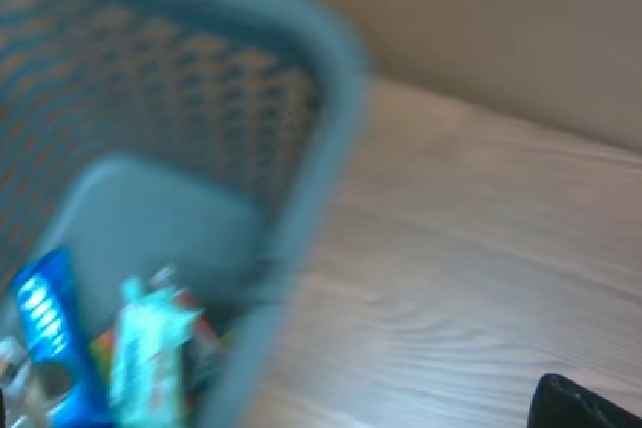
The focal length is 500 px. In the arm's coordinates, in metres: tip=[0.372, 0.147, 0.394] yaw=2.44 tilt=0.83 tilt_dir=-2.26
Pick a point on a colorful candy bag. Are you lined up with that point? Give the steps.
Colorful candy bag: pixel (155, 322)
Spot straight below the gripper: (263, 415)
Gap right in the picture ~ -0.092 m
Gap up in the picture ~ 0.073 m
Picture right, in the arm's axes = (cos(yaw), sin(yaw)) = (cos(2.44), sin(2.44)) = (-0.764, 0.645)
Picture up, in the arm's axes = (-sin(yaw), cos(yaw)) = (-0.645, -0.764)
Move = gap right * picture right + gap up * picture up = -0.092 * (-0.764, 0.645) + 0.073 * (-0.645, -0.764) = (0.023, -0.115) m
Target = tip + move = (0.372, 0.147) + (0.023, -0.115) = (0.395, 0.032) m
Length of the move = sqrt(0.023**2 + (-0.115)**2) = 0.117 m
Lined up (within 0.02 m)? 0.117 >= 0.02, so no
